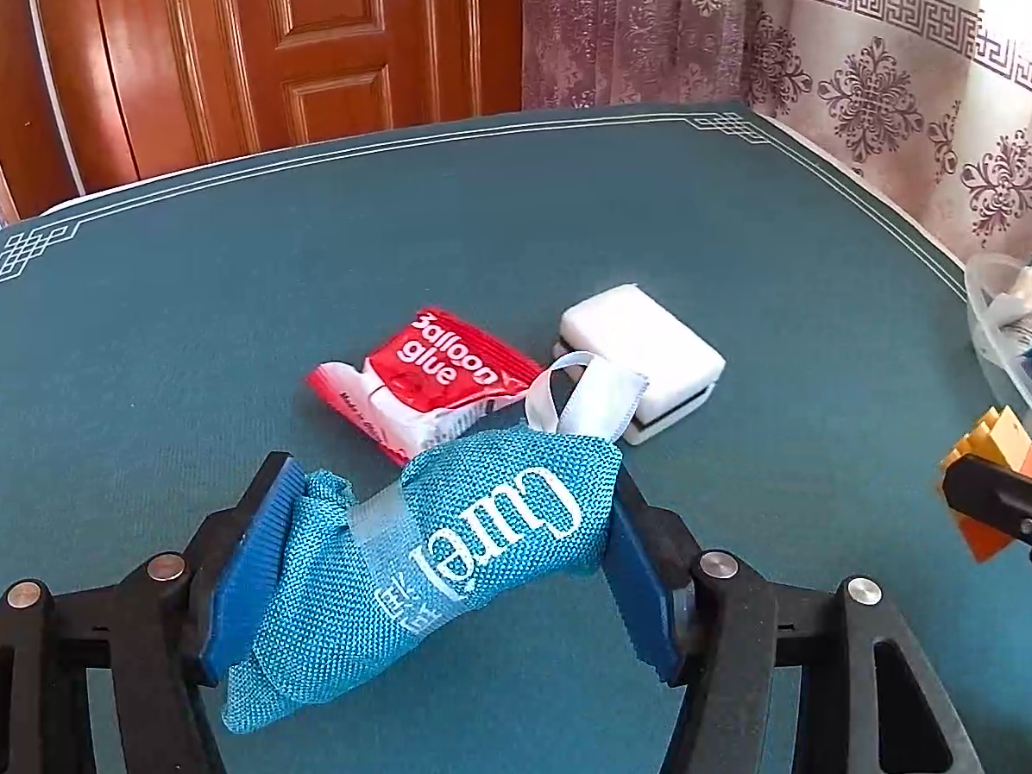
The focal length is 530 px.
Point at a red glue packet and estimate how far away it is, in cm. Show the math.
Location: (440, 374)
Edges: (350, 421), (499, 341)
Span in pixels = sqrt((499 - 350)**2 + (421 - 341)**2) = 169 px
Physical span ~ 6.7 cm
Depth = focal length * physical span / span in pixels = 530 * 6.7 / 169 = 21.0 cm
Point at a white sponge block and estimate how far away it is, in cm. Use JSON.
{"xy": [622, 323], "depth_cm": 20.9}
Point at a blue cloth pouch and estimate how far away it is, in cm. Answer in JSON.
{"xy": [483, 513], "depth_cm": 9.3}
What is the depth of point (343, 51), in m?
0.808
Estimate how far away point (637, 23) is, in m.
0.487
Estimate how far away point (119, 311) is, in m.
0.270
